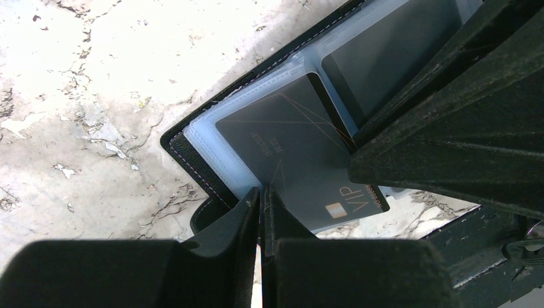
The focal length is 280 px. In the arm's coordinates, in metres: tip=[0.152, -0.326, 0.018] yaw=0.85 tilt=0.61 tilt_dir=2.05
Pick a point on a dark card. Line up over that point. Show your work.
Dark card: pixel (289, 141)
Where the gripper would land: (257, 185)
Offset right in the image ≈ 0.012 m
Offset up in the image ≈ 0.029 m
Image right, in the arm's axes = (cos(yaw), sin(yaw)) = (cos(0.85), sin(0.85)) = (0.660, 0.751)
Image up, in the arm's axes = (-sin(yaw), cos(yaw)) = (-0.751, 0.660)
Move = offset right × image right + offset up × image up = 0.012 × (0.660, 0.751) + 0.029 × (-0.751, 0.660) = (-0.014, 0.028) m
Target = tip + move = (0.152, -0.326) + (-0.014, 0.028) = (0.138, -0.298) m
Distance to move = √((-0.014)² + 0.028²) = 0.031 m
Lined up before moving (within 0.02 m)? 0.031 ≥ 0.02, so no
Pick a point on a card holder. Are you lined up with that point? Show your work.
Card holder: pixel (185, 157)
Where the gripper would land: (257, 185)
Offset right in the image ≈ -0.037 m
Offset up in the image ≈ 0.021 m
Image right, in the arm's axes = (cos(yaw), sin(yaw)) = (cos(0.85), sin(0.85)) = (0.660, 0.751)
Image up, in the arm's axes = (-sin(yaw), cos(yaw)) = (-0.751, 0.660)
Move = offset right × image right + offset up × image up = -0.037 × (0.660, 0.751) + 0.021 × (-0.751, 0.660) = (-0.040, -0.014) m
Target = tip + move = (0.152, -0.326) + (-0.040, -0.014) = (0.112, -0.340) m
Distance to move = √((-0.040)² + (-0.014)²) = 0.042 m
Lined up (within 0.02 m)? 0.042 ≥ 0.02, so no
